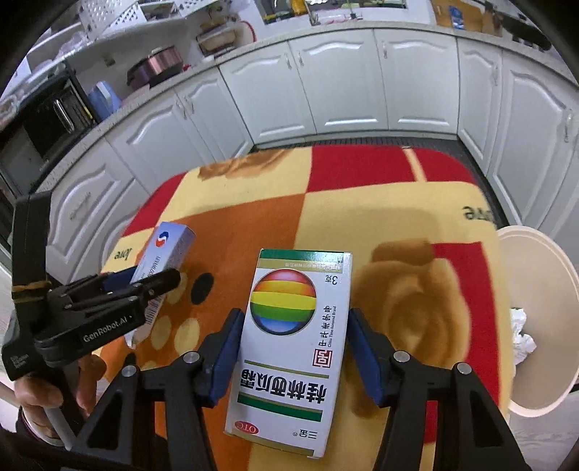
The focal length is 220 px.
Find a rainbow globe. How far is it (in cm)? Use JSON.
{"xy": [282, 303], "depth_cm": 10.4}
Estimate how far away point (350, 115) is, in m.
1.108
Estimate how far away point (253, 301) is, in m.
0.107
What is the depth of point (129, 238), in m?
0.340
